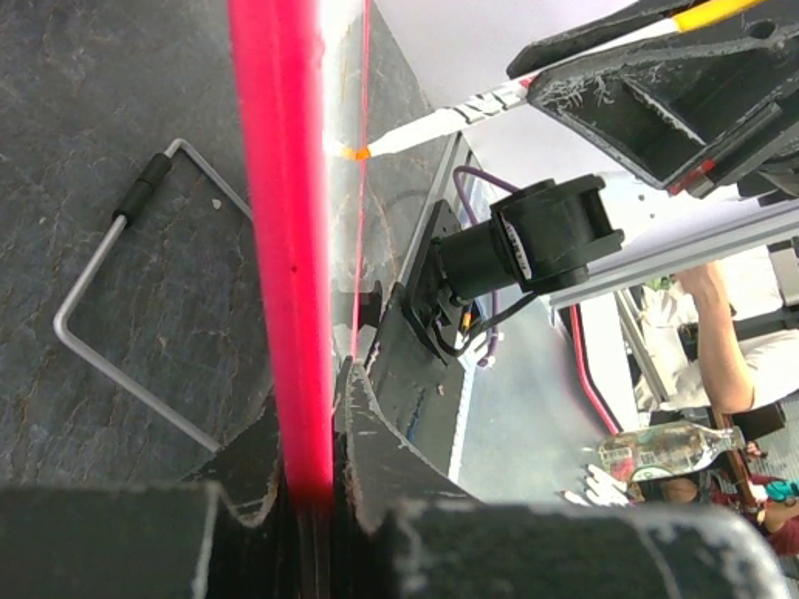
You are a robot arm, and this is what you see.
<question>How far ahead of the fingertips, along the gripper's axis, is the marker near (490,104) (centimeters)?</question>
<answer>The gripper's remaining advance to be level with the marker near (490,104) is 12.0 cm.</answer>
<question>How far apart sideways are the gripper tips and the marker near (490,104), and in what direction (centimeters)?</question>
<answer>Measured sideways from the fingers, the position of the marker near (490,104) is 6.5 cm right.</answer>
